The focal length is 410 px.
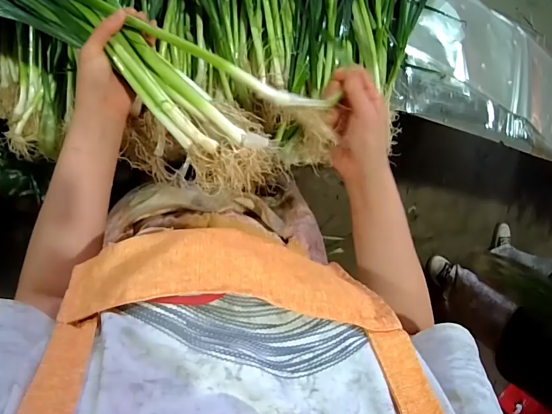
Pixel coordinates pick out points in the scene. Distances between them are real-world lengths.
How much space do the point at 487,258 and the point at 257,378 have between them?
1105 millimetres

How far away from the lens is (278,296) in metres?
0.265

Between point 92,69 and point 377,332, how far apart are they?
33.6 centimetres

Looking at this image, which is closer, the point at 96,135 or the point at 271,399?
the point at 271,399

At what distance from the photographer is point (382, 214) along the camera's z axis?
426 millimetres

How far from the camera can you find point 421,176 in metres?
1.570

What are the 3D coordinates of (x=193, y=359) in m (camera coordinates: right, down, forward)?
(-0.044, 0.090, 0.225)

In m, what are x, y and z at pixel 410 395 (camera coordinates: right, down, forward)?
(0.092, 0.120, 0.235)

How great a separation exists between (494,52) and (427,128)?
80.3 cm

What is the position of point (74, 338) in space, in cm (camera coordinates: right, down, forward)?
(-11.8, 8.4, 22.1)

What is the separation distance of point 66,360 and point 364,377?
0.593ft

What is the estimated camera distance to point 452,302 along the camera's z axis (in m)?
1.522

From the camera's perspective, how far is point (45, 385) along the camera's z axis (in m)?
0.189

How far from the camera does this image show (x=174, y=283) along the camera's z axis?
24.8 centimetres

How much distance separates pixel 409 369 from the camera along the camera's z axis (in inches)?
9.87

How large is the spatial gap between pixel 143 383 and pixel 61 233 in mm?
206

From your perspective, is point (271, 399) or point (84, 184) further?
point (84, 184)

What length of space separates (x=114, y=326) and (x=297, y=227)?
1.124ft

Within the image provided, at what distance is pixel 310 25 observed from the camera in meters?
0.584

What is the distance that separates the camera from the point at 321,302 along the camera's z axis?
27.3cm
